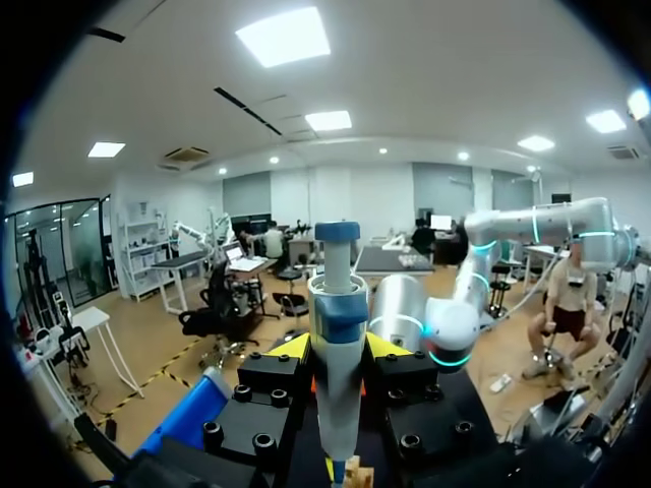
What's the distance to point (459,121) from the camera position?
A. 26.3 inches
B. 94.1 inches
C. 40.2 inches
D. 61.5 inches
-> B
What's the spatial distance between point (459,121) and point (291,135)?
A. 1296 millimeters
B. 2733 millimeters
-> B
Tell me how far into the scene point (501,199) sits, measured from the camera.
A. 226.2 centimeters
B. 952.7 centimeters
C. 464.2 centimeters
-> C
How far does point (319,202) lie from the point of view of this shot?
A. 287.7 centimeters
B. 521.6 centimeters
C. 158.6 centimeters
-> B
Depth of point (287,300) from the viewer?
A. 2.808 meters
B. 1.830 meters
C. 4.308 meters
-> B
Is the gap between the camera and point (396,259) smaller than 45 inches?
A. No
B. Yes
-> A
